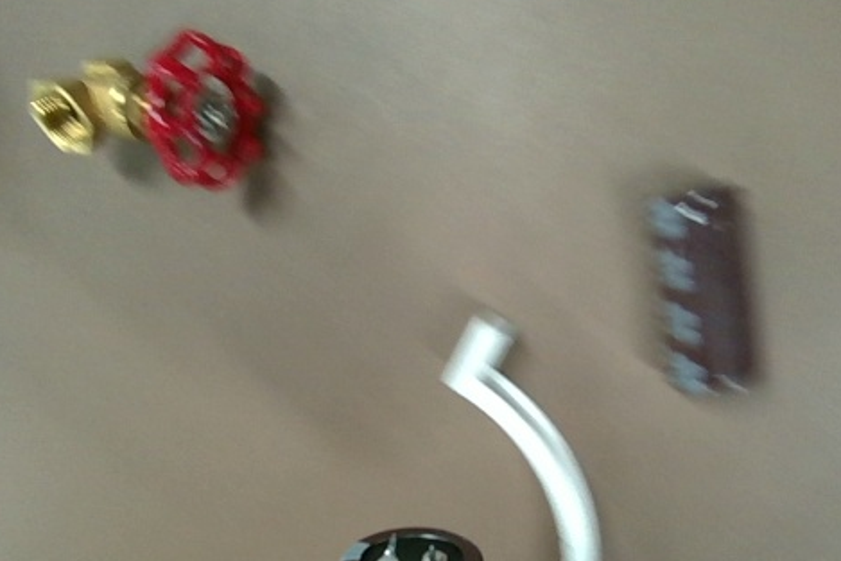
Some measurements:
* **the dark brown capacitor at 698,223 - width:** 2.5 centimetres
* **the dark brown capacitor at 698,223 overall length:** 6.3 centimetres
* **dist the dark brown capacitor at 698,223 to the red-handled brass valve at 196,106:** 16.5 centimetres
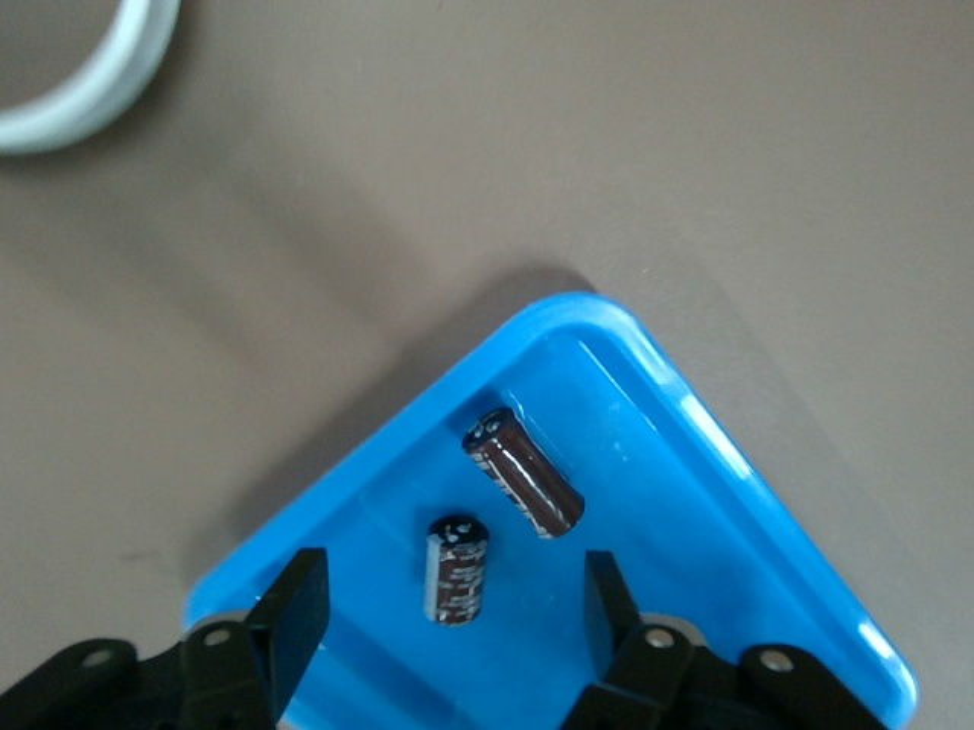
* **the small dark capacitor at 458,539 - width:** 2.7 centimetres
* **the small dark capacitor at 458,539 overall length:** 5.4 centimetres
* **dist the small dark capacitor at 458,539 to the dark brown capacitor at 498,441:** 5.8 centimetres
